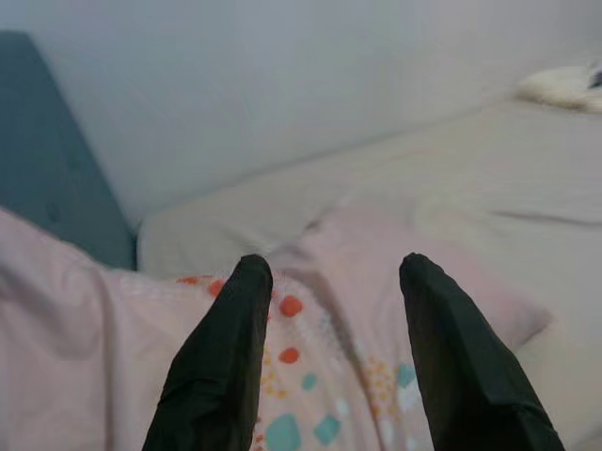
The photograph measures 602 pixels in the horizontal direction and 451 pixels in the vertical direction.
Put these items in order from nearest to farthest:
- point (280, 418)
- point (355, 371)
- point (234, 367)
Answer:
point (234, 367) < point (280, 418) < point (355, 371)

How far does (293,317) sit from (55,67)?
2.504 ft

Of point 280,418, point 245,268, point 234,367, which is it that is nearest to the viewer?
point 234,367

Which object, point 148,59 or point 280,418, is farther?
point 148,59

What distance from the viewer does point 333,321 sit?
426mm

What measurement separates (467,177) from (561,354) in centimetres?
52.1

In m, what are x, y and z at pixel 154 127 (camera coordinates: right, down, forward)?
(-0.361, -0.239, 0.923)

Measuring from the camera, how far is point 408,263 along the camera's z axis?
10.4 centimetres

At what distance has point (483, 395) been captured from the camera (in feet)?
0.202

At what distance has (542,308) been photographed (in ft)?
1.858

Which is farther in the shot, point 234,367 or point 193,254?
point 193,254

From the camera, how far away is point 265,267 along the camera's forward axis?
0.325 ft

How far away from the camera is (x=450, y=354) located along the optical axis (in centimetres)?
7.1

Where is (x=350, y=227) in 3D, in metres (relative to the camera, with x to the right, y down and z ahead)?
(0.070, 0.003, 0.585)

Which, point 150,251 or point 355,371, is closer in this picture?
point 355,371

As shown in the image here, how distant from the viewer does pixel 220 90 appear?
37.43 inches

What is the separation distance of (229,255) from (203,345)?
0.756 meters

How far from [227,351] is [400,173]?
3.209 ft

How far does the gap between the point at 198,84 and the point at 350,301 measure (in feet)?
2.337

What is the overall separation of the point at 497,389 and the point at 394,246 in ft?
1.601

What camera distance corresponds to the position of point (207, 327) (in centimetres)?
7.3

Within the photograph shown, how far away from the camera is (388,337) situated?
42.8 centimetres

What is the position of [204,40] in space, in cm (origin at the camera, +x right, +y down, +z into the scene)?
(-23.2, -43.2, 88.7)
